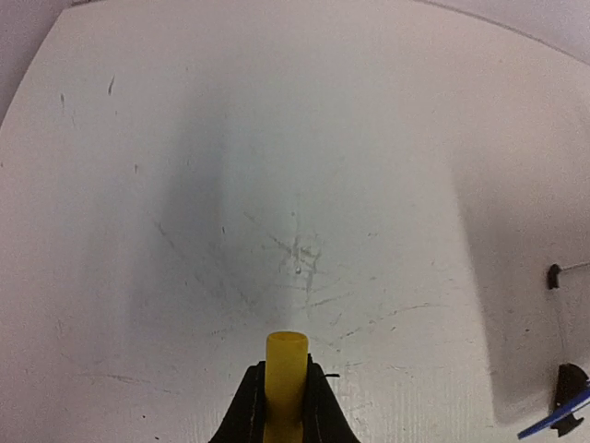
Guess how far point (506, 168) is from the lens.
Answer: Around 27.0 cm.
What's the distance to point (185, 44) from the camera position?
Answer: 29.7 cm from the camera.
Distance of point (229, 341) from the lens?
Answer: 20.7 cm or so.
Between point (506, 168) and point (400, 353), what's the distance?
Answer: Best guess: 21.8 cm.
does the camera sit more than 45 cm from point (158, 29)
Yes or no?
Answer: no
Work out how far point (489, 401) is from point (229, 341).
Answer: ~22.5 cm
